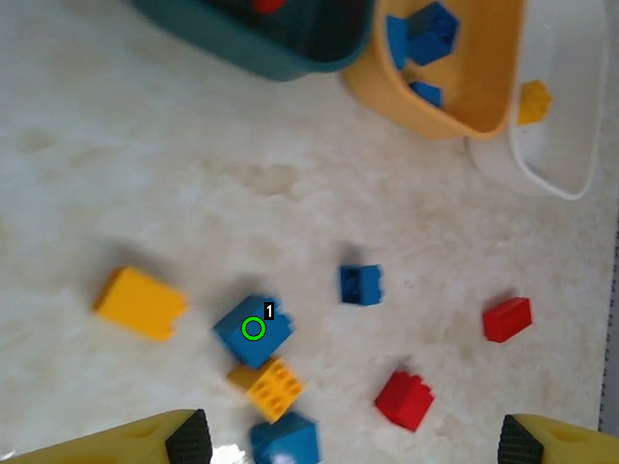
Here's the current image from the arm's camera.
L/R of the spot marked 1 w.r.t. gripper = left
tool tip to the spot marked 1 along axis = 177 millimeters
